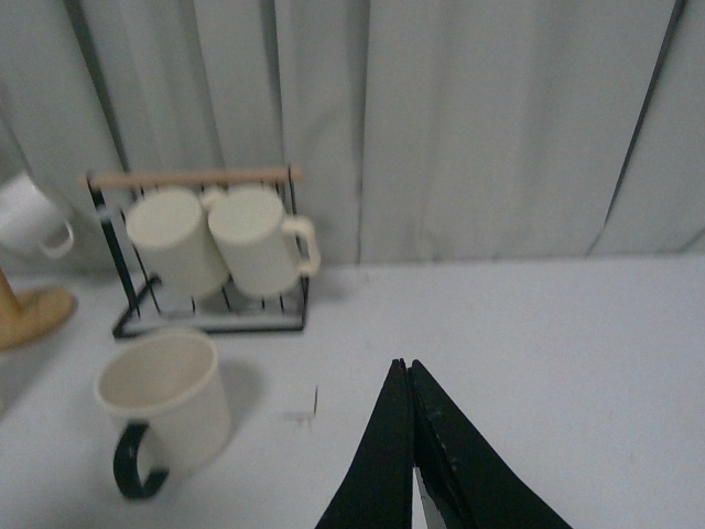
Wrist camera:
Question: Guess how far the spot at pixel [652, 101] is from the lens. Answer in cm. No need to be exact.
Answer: 50 centimeters

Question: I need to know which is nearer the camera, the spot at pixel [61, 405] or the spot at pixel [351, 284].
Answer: The spot at pixel [61, 405]

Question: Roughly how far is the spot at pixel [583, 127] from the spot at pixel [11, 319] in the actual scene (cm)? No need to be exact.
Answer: 73 centimeters

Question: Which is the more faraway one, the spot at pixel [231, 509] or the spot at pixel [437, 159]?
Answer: The spot at pixel [437, 159]

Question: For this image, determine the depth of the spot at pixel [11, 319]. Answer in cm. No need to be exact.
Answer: 53 centimeters

